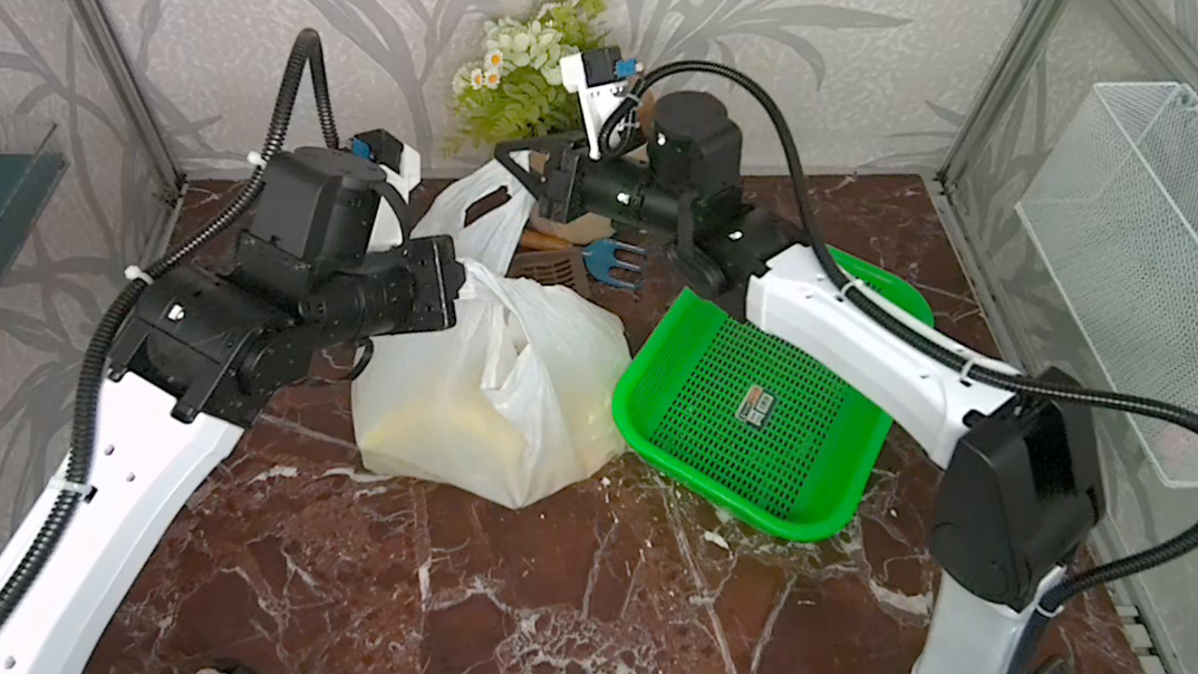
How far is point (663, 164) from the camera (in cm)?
63.8
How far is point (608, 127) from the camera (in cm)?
68.4
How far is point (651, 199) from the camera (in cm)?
67.8
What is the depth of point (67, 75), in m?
1.016
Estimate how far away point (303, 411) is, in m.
0.985
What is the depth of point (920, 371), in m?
0.516
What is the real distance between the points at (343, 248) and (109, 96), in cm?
79.7
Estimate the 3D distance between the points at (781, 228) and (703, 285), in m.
0.075
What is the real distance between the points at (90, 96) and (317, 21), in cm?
30.8
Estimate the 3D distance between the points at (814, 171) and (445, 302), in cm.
87.2
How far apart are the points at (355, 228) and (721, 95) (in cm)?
81.4
